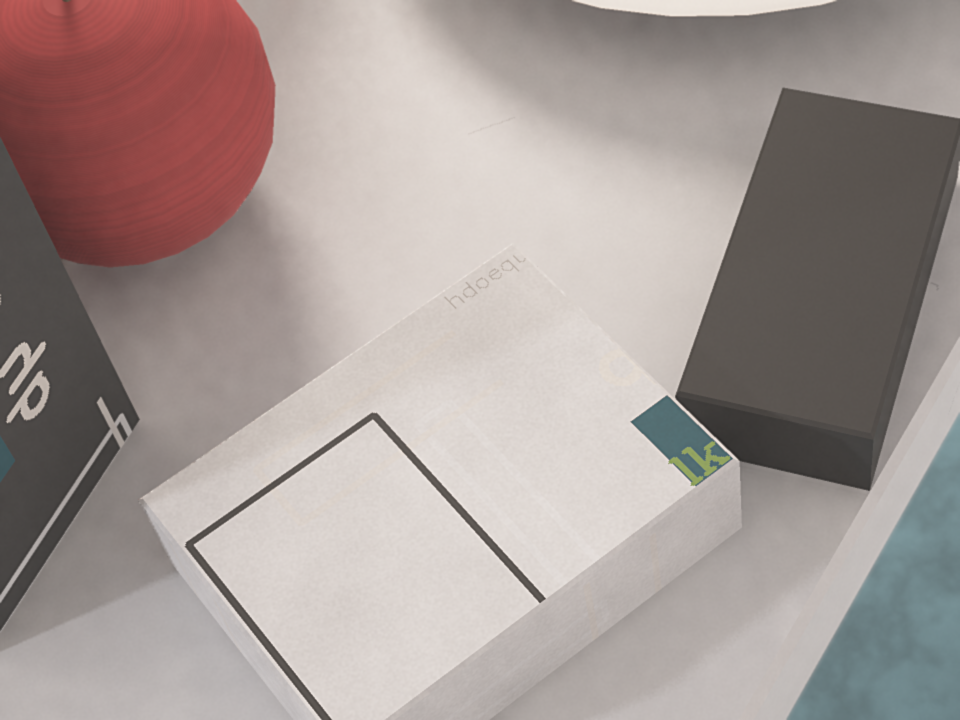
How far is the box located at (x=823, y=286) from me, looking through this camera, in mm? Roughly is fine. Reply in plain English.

Around 398 mm.

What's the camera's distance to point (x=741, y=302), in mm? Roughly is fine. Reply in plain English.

I'd say 398 mm.

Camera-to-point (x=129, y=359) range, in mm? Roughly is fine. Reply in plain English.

435 mm or so.

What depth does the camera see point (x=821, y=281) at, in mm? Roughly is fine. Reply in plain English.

Roughly 398 mm.

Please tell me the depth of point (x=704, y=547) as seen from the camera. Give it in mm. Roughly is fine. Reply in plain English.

About 387 mm.

